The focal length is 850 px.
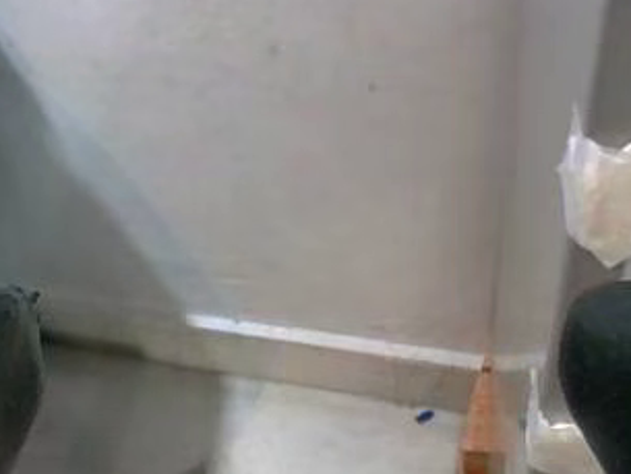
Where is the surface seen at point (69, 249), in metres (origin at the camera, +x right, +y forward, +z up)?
(-0.305, 1.030, -0.016)

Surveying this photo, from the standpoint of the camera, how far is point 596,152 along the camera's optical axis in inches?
10.19

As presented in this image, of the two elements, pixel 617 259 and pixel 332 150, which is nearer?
pixel 617 259

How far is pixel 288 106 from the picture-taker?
0.829 m

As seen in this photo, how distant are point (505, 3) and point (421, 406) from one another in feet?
1.645

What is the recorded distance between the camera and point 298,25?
2.545 feet

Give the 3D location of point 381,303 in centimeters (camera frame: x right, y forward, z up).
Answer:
(7.3, 94.8, -7.5)

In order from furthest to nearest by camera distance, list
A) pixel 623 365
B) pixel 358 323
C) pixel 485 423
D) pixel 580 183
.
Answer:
pixel 358 323
pixel 485 423
pixel 580 183
pixel 623 365

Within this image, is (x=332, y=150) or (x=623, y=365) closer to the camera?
(x=623, y=365)

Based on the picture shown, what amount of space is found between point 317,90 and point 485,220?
0.692 ft

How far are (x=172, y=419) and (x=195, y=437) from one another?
44mm

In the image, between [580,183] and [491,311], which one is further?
[491,311]

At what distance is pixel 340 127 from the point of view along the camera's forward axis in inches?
32.63

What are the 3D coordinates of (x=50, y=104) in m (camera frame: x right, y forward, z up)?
(-0.284, 0.897, 0.141)

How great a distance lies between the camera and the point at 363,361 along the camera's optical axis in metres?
1.000

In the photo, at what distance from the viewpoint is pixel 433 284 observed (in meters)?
0.912

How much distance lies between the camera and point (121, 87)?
0.863 metres

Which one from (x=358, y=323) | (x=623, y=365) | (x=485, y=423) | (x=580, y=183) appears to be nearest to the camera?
(x=623, y=365)

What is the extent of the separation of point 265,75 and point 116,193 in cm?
24.7

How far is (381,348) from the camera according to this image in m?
0.986

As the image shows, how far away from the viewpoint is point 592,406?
0.097 meters

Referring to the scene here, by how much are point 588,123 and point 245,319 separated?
31.38 inches

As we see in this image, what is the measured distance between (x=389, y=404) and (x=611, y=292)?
0.952 metres
